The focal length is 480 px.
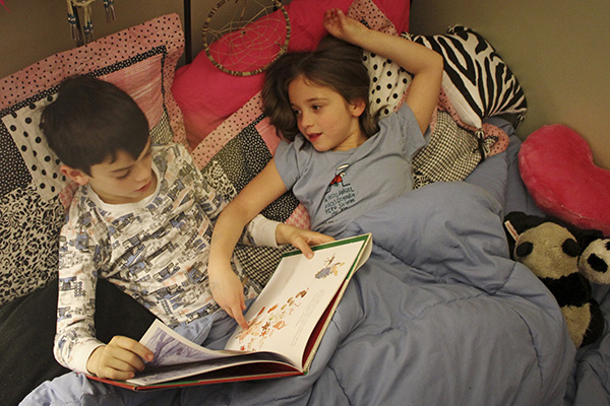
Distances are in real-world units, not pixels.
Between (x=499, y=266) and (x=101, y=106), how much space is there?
0.76 m

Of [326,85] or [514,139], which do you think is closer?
[326,85]

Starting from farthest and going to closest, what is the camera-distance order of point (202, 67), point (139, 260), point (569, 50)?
point (569, 50) → point (202, 67) → point (139, 260)

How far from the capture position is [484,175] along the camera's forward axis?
1.29 meters

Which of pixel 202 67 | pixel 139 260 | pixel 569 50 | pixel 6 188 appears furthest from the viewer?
pixel 569 50

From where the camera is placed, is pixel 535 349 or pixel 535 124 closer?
pixel 535 349

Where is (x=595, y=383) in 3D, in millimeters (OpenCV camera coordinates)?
(579, 360, 965)

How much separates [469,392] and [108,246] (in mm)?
632

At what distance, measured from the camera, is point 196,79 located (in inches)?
40.8

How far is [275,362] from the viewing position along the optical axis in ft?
2.21

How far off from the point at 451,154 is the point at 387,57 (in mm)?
307

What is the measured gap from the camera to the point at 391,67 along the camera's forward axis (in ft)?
4.09

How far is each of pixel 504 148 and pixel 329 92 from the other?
57 centimetres

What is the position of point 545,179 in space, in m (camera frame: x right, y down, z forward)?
(0.60, -0.06, 1.21)

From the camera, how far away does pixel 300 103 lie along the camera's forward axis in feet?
3.56

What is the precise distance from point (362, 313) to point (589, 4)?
0.97 metres

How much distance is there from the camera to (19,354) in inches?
28.2

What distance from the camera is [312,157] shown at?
44.8 inches

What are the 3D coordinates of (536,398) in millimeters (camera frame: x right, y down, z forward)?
(410, 347, 857)

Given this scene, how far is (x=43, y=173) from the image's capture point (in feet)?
2.20

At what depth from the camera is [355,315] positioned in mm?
823

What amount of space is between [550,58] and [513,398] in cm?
91
